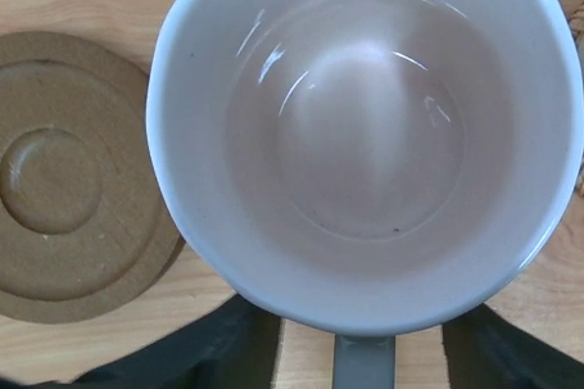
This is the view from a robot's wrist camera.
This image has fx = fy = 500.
Say the depth of the brown coaster at (60, 231). No need to be exact. Say it as you would aloud. Nineteen centimetres.
Which side of the fingers is the brown coaster at (60, 231) on, and how far over? No need to be exact. Say it as you would aloud. Twelve centimetres to the left.
